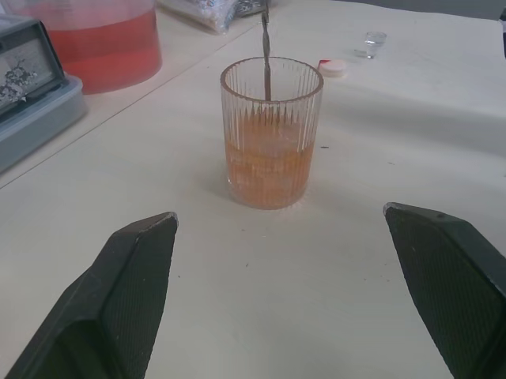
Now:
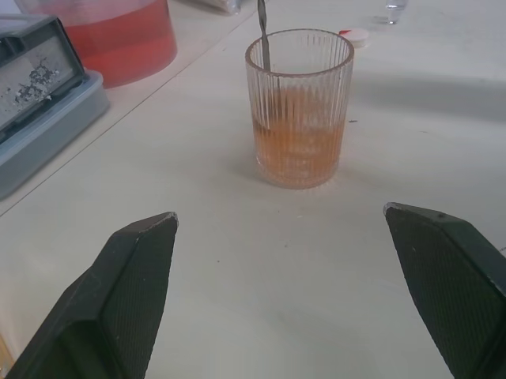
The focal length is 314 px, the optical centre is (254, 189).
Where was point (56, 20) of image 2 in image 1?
[39, 23]
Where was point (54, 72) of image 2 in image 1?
[32, 74]
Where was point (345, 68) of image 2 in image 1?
[315, 97]
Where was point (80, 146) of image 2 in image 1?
[52, 150]
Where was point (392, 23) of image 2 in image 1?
[370, 57]
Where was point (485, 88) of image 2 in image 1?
[448, 126]
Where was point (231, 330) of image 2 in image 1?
[184, 347]
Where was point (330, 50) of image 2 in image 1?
[301, 79]
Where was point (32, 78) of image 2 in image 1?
[8, 78]
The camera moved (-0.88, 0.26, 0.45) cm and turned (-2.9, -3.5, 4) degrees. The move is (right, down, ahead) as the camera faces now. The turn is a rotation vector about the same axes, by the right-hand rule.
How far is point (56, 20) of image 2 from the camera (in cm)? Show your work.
In image 1: (39, 23)
Lens distortion: small
Corrected for the turn = (39, 23) rotated by (2.9, 3.5, -4) degrees = (50, 24)
Shift in x = 50 - 56 = -6 px, too small to triangulate
Depth by eye ≈ 29.2 cm
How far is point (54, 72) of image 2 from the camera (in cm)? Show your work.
In image 1: (32, 74)
Lens distortion: small
Corrected for the turn = (32, 74) rotated by (2.9, 3.5, -4) degrees = (48, 76)
Shift in x = 48 - 54 = -6 px, too small to triangulate
Depth by eye ≈ 30.1 cm
